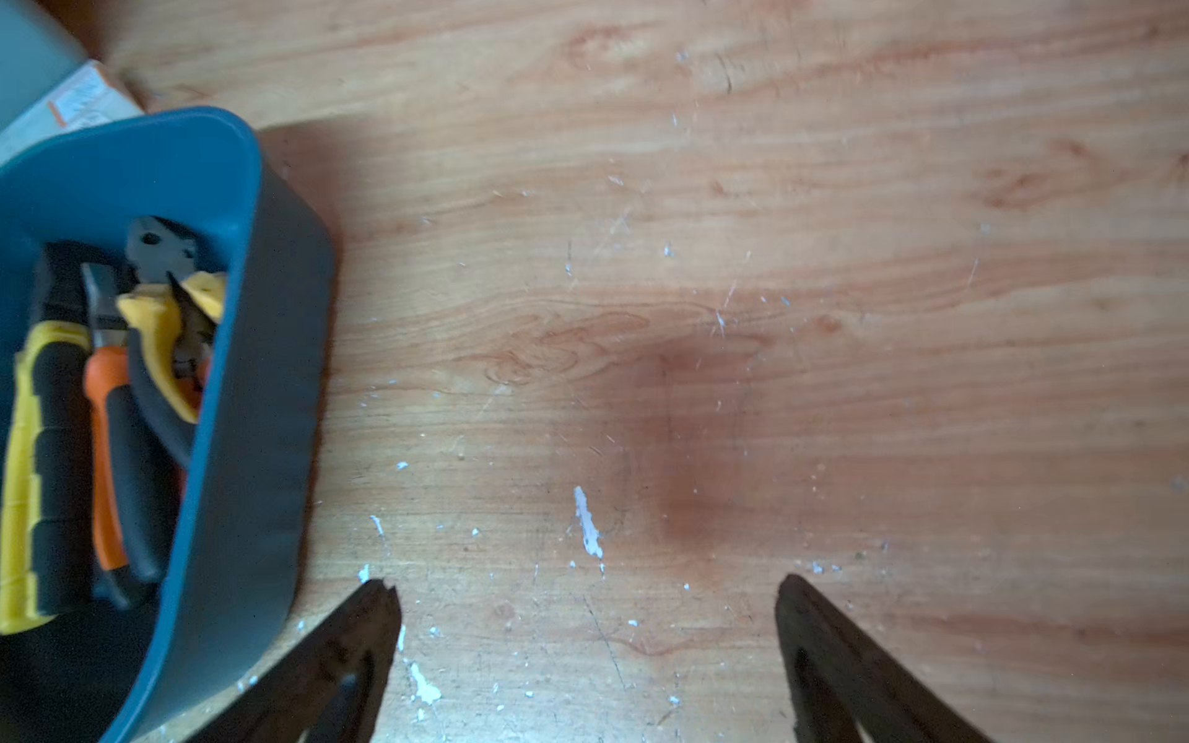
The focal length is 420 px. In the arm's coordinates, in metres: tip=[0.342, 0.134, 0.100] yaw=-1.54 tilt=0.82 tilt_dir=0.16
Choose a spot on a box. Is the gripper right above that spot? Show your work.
Box: pixel (256, 418)
Going straight down, the gripper lands at: (613, 567)
Offset right in the picture ≈ -0.140 m
Offset up in the picture ≈ 0.053 m
Picture right, in the arm's axes = (cos(yaw), sin(yaw)) = (cos(-1.54), sin(-1.54)) = (0.031, -1.000)
Picture up, in the arm's axes = (-sin(yaw), cos(yaw)) = (1.000, 0.031)
Move = offset right × picture right + offset up × picture up = -0.140 × (0.031, -1.000) + 0.053 × (1.000, 0.031) = (0.049, 0.142) m
Goal = tip + move = (0.342, 0.134) + (0.049, 0.142) = (0.391, 0.276) m
Length of the move = √(0.049² + 0.142²) = 0.150 m
Lined up (within 0.02 m)? 0.150 ≥ 0.02, so no
